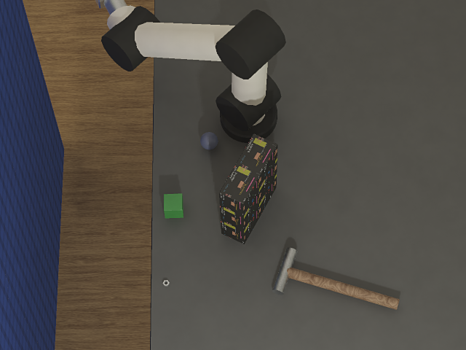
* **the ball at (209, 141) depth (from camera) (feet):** 10.3
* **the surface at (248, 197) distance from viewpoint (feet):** 9.5
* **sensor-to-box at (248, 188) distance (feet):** 9.5
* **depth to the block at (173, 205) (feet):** 10.0
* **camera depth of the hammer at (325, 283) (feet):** 9.8
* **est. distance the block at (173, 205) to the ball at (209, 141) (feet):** 0.6
